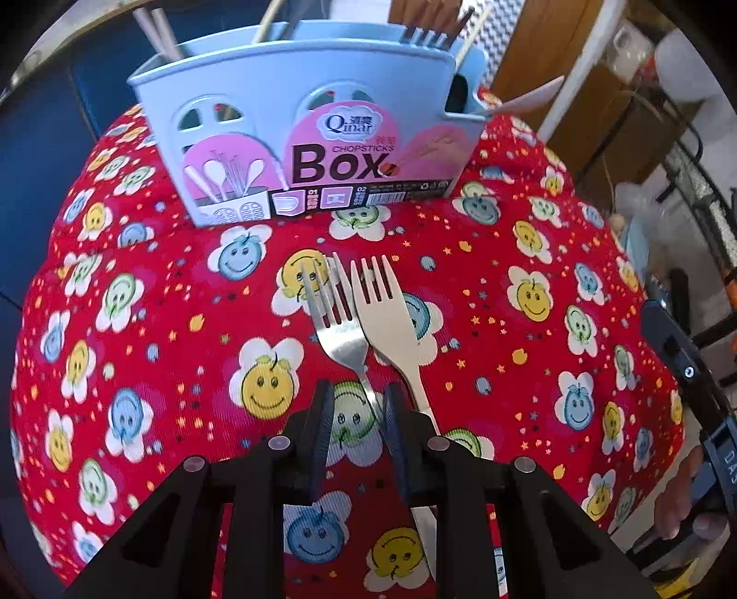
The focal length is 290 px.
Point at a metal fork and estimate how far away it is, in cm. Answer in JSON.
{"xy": [344, 342], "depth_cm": 13.6}
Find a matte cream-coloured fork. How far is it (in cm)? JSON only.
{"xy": [385, 317], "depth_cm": 14.1}
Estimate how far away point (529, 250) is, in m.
0.173
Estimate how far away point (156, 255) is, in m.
0.142
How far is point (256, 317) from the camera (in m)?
0.135
